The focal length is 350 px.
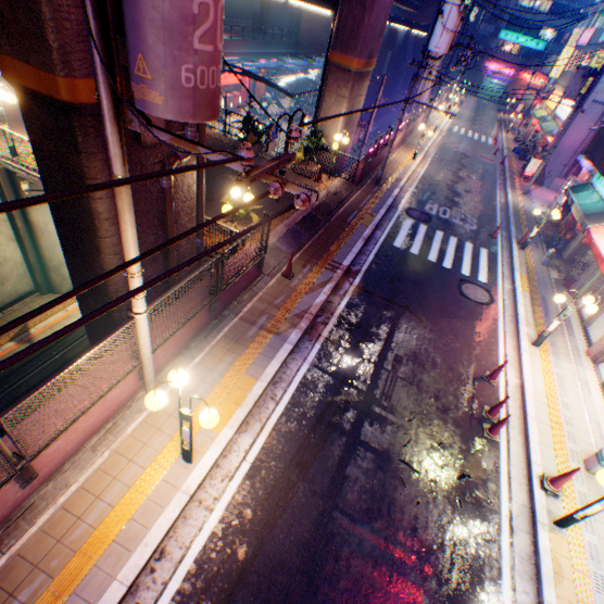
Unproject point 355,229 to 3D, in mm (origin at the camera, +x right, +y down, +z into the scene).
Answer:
(2285, -3013, 14597)

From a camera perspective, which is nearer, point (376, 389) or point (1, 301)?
point (376, 389)

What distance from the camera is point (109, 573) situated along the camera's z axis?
5030mm

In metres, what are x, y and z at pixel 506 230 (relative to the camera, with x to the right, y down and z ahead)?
(11.13, -3.84, 18.56)

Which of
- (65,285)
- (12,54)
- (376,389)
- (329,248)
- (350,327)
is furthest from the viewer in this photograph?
(65,285)

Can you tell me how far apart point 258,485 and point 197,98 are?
623cm

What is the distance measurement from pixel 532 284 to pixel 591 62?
1885cm

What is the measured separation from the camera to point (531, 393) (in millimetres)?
9419

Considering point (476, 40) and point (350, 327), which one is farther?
point (476, 40)

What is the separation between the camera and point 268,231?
948cm

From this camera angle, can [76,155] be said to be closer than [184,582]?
No

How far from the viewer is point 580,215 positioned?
534 inches

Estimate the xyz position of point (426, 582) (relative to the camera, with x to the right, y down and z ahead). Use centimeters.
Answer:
(216, 485, 580)

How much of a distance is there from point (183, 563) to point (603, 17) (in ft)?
153

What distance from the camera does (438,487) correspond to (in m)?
7.12

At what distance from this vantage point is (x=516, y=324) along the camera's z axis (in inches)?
473

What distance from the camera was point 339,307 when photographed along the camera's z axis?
35.7 feet

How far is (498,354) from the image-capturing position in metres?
10.7

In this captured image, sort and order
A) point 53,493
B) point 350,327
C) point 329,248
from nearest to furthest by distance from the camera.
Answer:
point 53,493 → point 350,327 → point 329,248

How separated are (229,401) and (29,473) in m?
3.37

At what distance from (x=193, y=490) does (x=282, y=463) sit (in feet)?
5.67

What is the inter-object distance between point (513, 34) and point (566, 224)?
62.7 meters

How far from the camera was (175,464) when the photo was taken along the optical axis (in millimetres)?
6309
